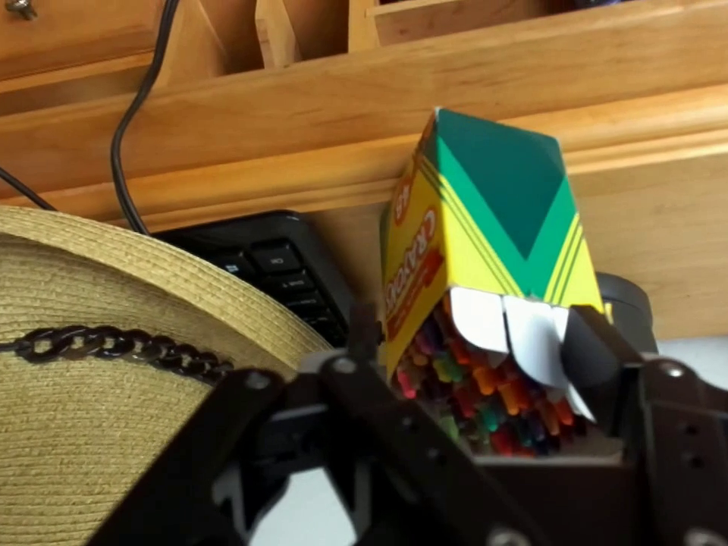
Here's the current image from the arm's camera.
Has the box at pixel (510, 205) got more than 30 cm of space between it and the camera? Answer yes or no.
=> No.
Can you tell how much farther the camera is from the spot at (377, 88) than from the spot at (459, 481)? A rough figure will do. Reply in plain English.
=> Looks like 18 cm.
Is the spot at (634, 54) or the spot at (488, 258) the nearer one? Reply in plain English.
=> The spot at (488, 258) is the nearer one.
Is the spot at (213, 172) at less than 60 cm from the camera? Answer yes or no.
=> Yes.
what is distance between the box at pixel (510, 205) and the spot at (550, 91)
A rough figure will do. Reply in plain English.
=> They're about 11 cm apart.
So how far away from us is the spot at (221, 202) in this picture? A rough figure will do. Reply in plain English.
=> It's about 27 cm away.
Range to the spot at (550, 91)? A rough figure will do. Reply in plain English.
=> It's roughly 26 cm from the lens.
